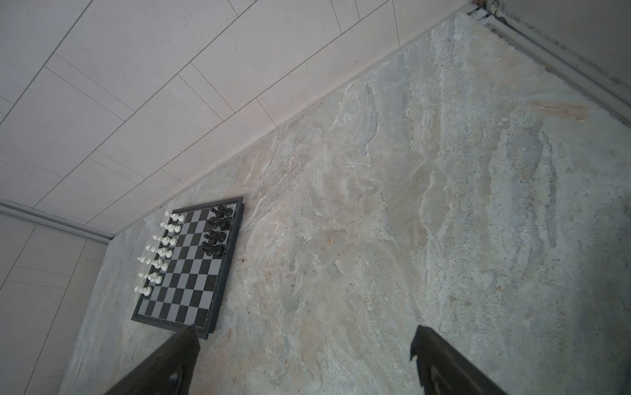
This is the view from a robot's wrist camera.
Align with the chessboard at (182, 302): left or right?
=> left
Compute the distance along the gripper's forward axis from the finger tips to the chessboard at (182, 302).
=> about 10 inches
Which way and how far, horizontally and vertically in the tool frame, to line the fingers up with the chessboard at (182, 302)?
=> 9 inches left, 10 inches down
